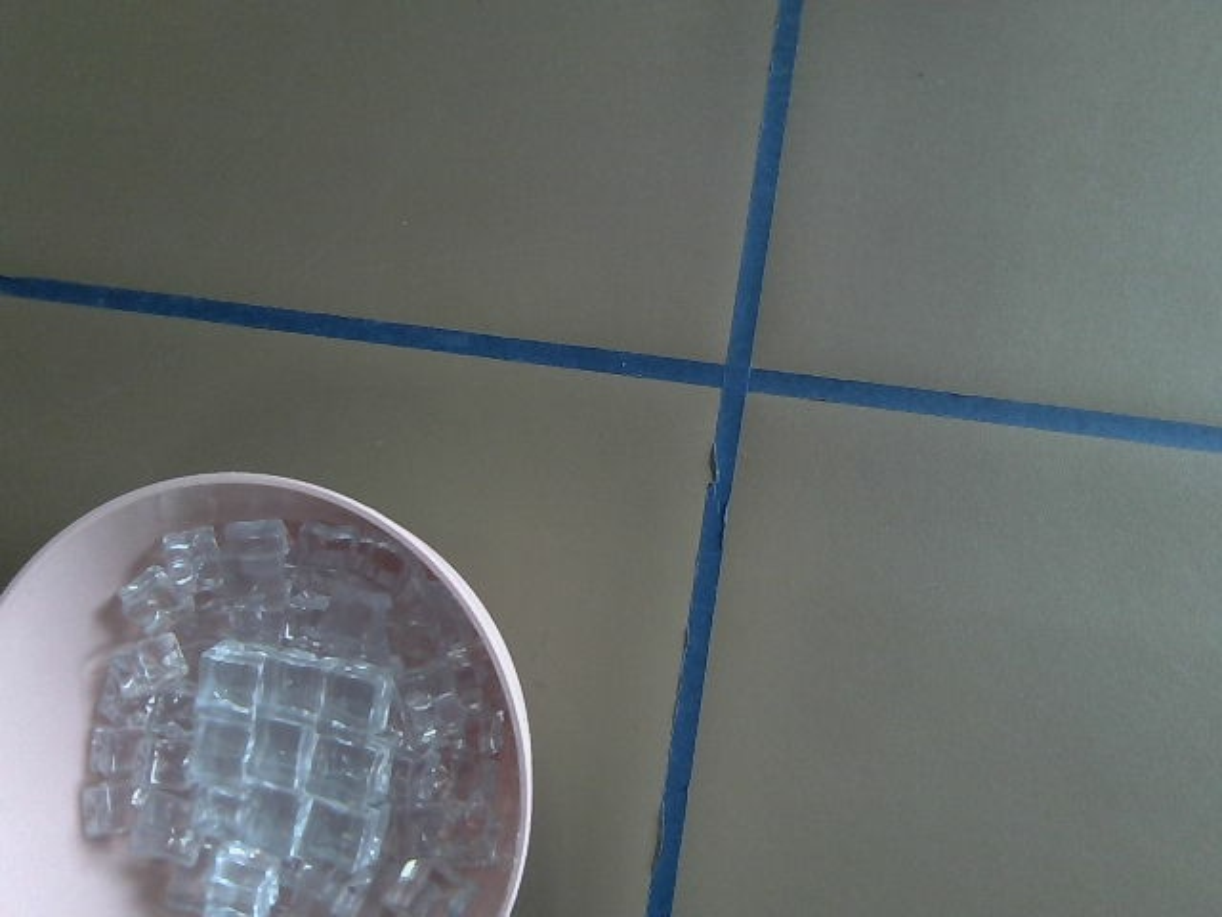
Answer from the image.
[request] Ignore everything else; how wide is the ice at x=155, y=602? No need to be exact. Answer in a sentence.
[reply] That'd be about 2 cm.
